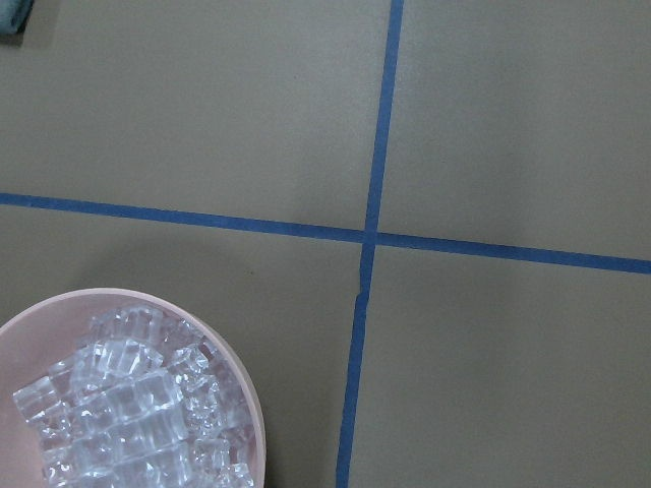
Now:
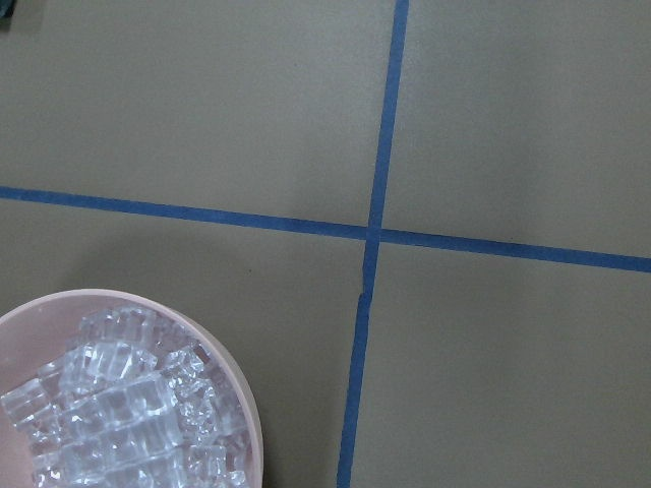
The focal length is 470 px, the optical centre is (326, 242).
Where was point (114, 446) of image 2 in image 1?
[122, 440]
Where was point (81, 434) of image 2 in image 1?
[91, 429]
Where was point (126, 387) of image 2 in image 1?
[134, 383]
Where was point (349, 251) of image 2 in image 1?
[347, 254]
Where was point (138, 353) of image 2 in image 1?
[146, 351]
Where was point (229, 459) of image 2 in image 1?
[233, 452]
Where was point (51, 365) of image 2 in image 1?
[61, 364]
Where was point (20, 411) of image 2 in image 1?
[32, 407]
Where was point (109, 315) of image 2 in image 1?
[117, 315]
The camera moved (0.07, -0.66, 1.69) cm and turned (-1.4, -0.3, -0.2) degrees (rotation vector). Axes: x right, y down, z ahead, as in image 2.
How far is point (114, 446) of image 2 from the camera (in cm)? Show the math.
In image 1: (122, 440)
Lens distortion: small
Corrected for the turn = (122, 440) rotated by (1.4, 0.3, 0.2) degrees = (126, 425)
Shift in y = 425 - 446 = -21 px
Pixels from centre = 425 - 242 = 183 px
Depth = (focal length * move down - pixels from centre * move ahead) / shift = (470 * (-0.66) - 183 * 1.69) / (-21) = (-310.2 - 309.27) / (-21) = -619.47 / (-21) = 29.5 cm
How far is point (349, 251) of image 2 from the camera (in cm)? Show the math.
In image 1: (347, 254)
Lens distortion: small
Corrected for the turn = (347, 254) rotated by (1.4, 0.3, 0.2) degrees = (349, 243)
Shift in y = 243 - 251 = -8 px, too small to triangulate
Estimated depth: about 35.4 cm
